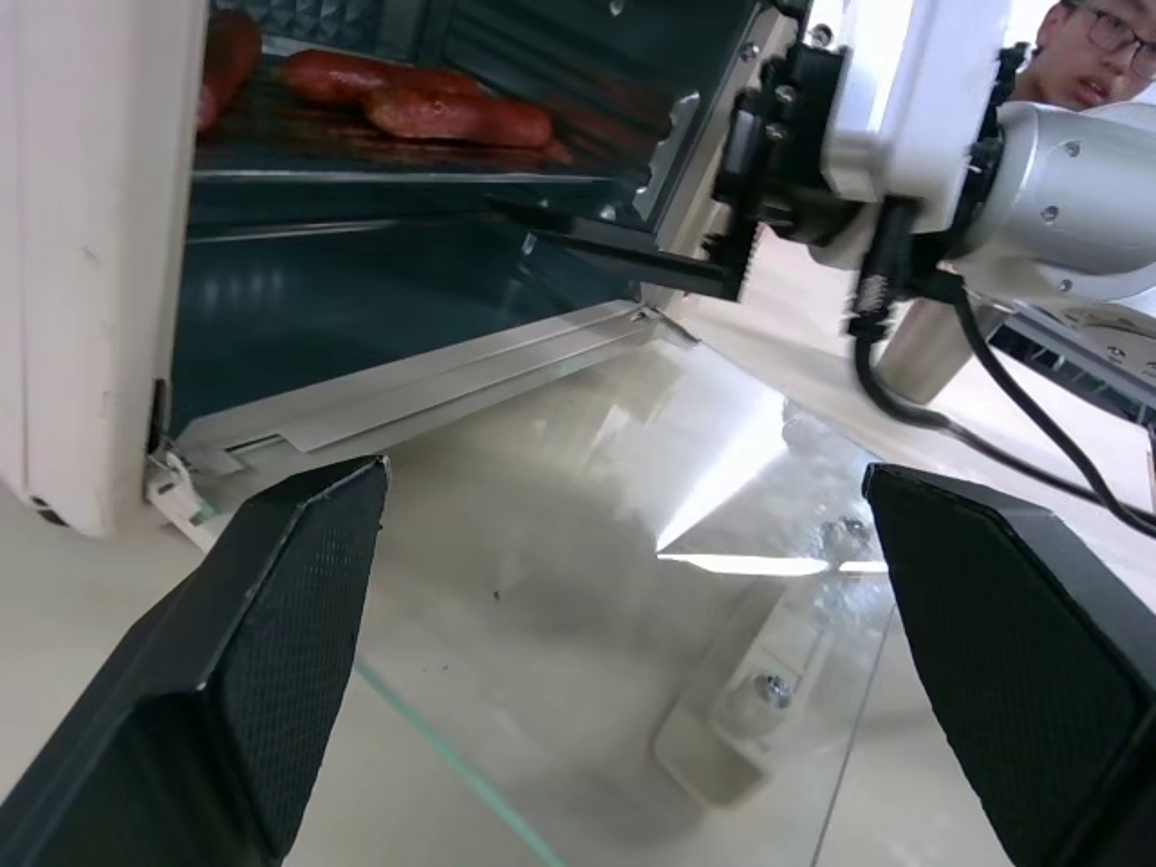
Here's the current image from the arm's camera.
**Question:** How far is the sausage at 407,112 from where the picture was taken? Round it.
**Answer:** Estimated at 29 cm.

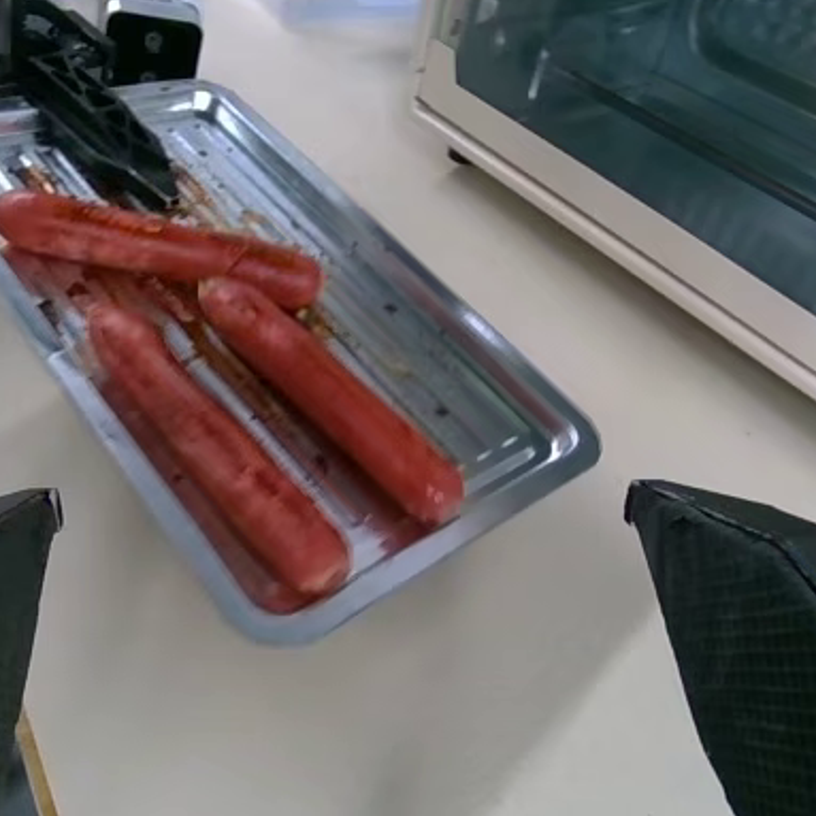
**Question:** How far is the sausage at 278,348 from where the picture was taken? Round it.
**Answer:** Estimated at 23 cm.

